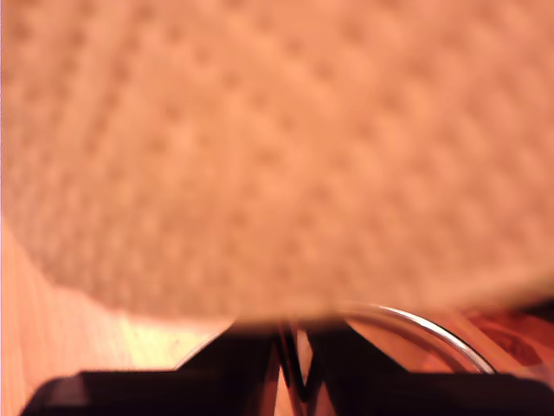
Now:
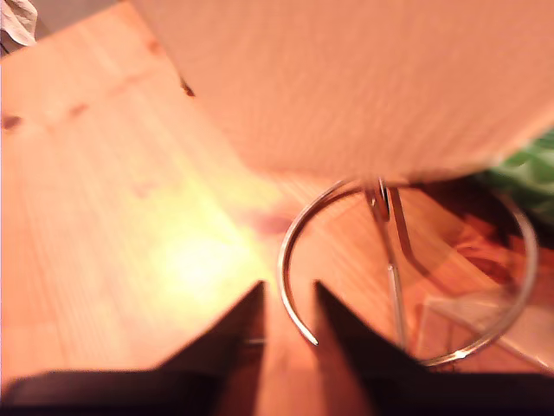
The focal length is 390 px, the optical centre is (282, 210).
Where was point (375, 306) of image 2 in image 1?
hidden
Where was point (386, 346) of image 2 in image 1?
on the gripper
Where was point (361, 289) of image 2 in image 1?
hidden
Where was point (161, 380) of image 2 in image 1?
on the gripper
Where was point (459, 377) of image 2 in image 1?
on the gripper
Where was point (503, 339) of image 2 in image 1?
out of view
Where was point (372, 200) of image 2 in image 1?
moved
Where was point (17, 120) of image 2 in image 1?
out of view
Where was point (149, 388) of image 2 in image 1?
on the gripper
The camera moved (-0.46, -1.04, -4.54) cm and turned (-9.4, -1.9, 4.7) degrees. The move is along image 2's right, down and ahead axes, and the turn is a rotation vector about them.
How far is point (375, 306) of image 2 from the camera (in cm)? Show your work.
Match in image 1: hidden, so can't triangulate
Depth ~ 21.5 cm
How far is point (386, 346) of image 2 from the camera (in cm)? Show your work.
Match in image 1: it moves with the camera, so can't triangulate
Depth ~ 8.9 cm
